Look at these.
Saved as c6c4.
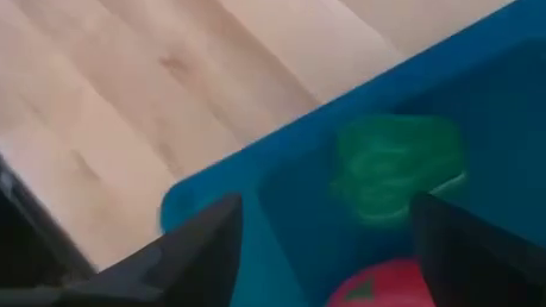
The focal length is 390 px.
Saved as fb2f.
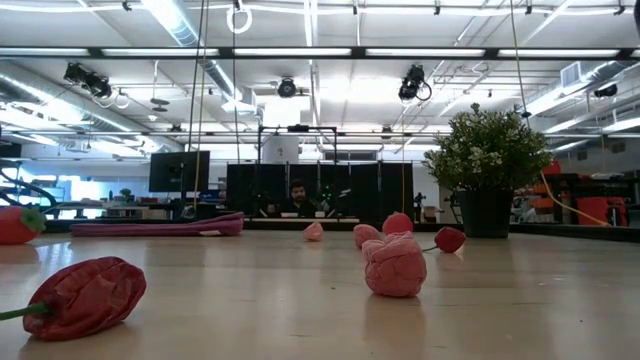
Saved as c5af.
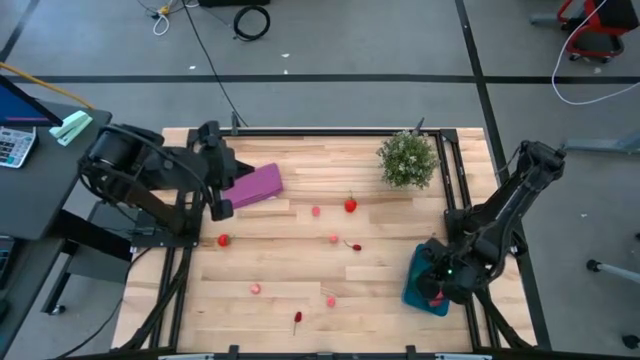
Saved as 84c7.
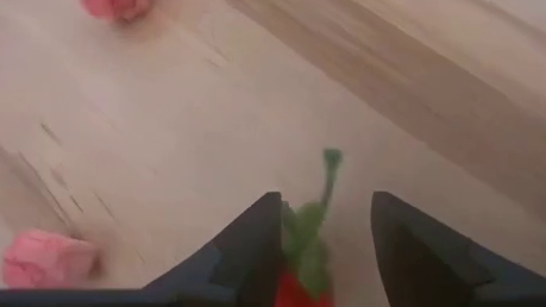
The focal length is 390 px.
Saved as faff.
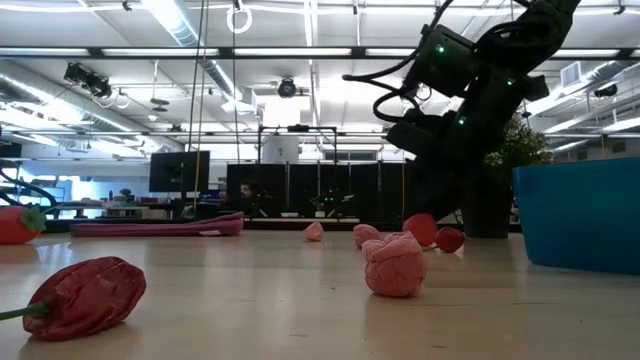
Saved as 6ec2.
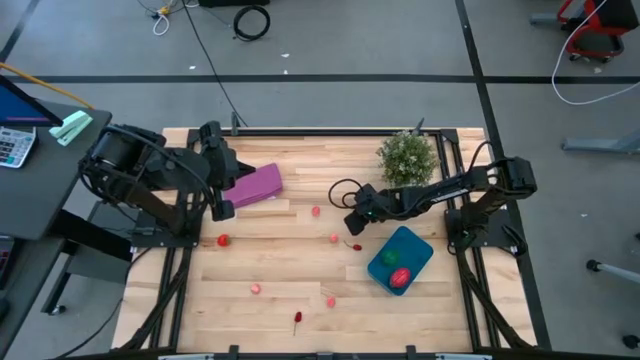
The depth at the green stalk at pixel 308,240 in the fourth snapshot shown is 129 mm.
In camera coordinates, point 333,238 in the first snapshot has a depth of 203 mm.
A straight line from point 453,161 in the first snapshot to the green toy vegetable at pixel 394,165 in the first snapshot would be 27 mm long.
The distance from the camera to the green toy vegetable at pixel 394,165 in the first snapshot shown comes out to 162 mm.
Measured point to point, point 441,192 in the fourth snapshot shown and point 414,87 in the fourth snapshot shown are 36 mm apart.
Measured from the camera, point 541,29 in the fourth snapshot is 116 mm away.
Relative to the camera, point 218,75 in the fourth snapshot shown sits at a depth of 150 mm.
